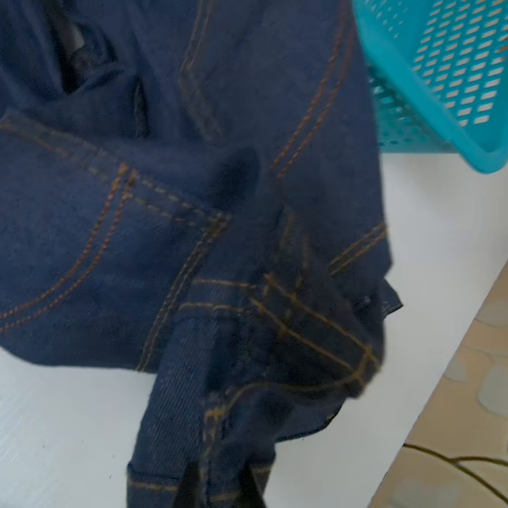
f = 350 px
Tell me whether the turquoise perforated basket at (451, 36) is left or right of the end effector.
Right.
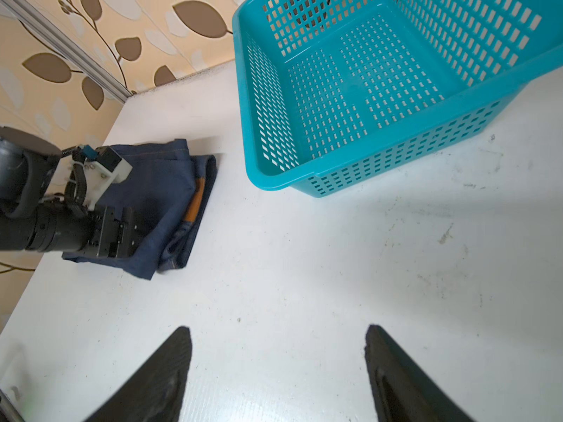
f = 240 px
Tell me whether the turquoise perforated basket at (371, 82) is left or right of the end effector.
Right.
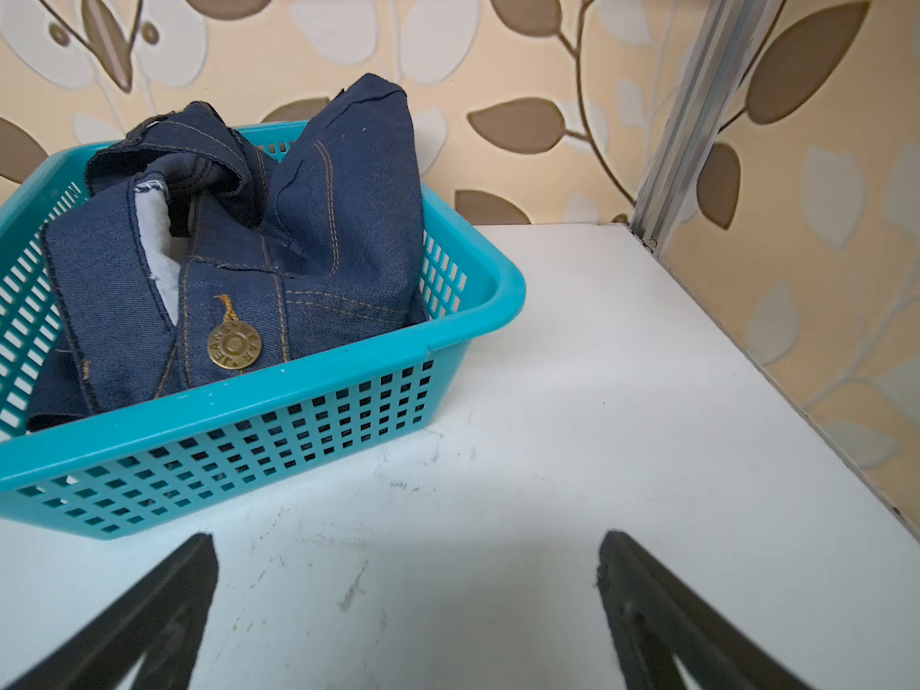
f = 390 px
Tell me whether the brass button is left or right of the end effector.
Left.
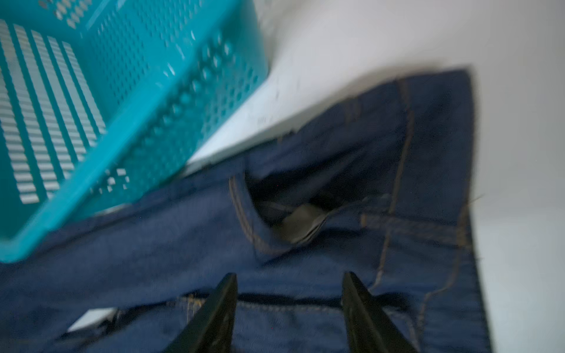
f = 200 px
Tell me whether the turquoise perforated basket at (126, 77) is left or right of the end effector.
Left.
